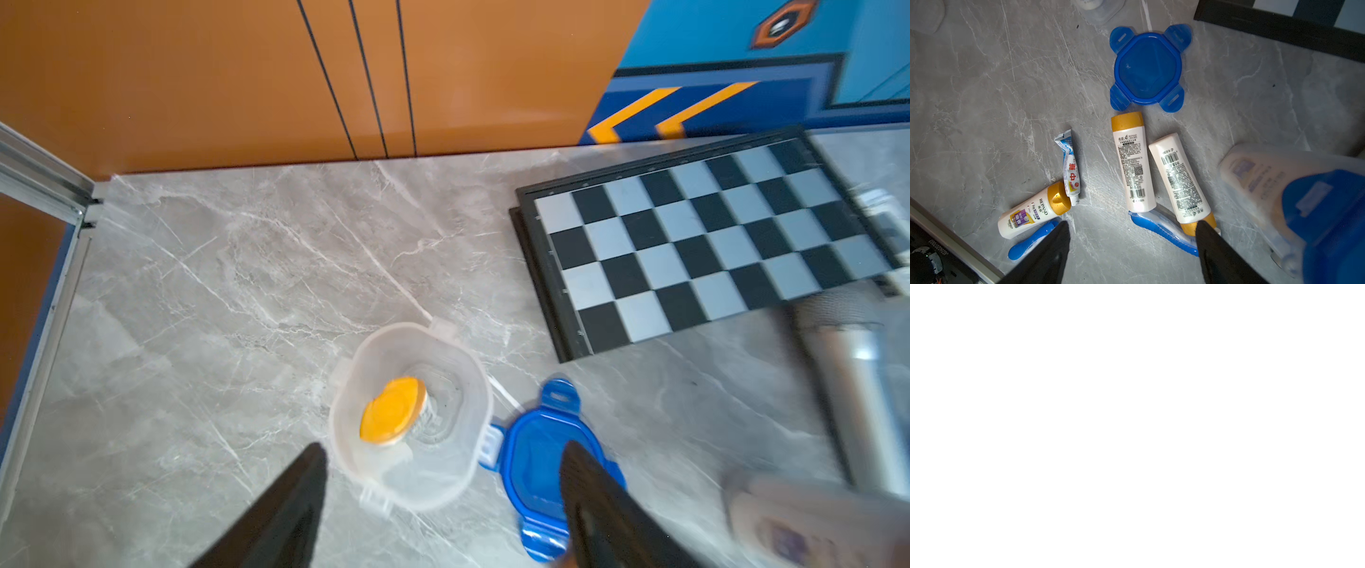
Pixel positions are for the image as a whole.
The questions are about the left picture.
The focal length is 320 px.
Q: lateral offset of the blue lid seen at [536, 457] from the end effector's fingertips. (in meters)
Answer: Relative to the jaws, the side-to-side position of the blue lid seen at [536, 457] is 0.077 meters right.
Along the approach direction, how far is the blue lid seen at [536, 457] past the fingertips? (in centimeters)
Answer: The blue lid seen at [536, 457] lies ahead of the gripper tips, along the gripper axis, by 11.1 centimeters.
